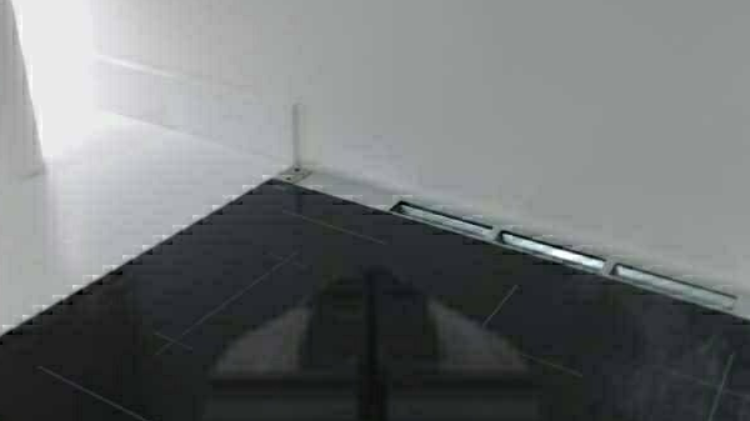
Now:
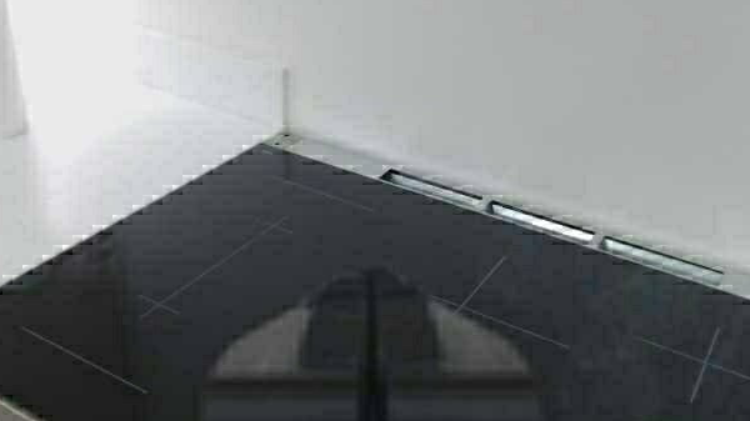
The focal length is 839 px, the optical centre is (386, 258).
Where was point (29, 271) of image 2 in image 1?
[47, 311]
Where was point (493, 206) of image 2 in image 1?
[503, 236]
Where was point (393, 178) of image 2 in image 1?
[402, 209]
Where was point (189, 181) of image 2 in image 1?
[199, 220]
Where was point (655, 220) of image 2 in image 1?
[665, 246]
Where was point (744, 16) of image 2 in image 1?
[746, 43]
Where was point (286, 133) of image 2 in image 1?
[297, 168]
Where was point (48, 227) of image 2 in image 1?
[67, 267]
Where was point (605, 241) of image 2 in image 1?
[616, 268]
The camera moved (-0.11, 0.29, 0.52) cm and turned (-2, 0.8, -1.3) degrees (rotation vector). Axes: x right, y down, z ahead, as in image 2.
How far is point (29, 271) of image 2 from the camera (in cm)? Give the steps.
In image 1: (47, 311)
Lens distortion: small
Without the rotation = (47, 311) rotated by (2, -0.8, 1.3) degrees = (33, 274)
Parallax in x = 33 - 29 = 4 px, too small to triangulate
Depth ~ 74.1 cm
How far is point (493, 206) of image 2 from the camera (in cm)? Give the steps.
In image 1: (503, 236)
Lens distortion: small
Without the rotation = (503, 236) rotated by (2, -0.8, 1.3) degrees = (492, 209)
Parallax in y = 209 - 206 = 3 px, too small to triangulate
Depth ~ 92.0 cm
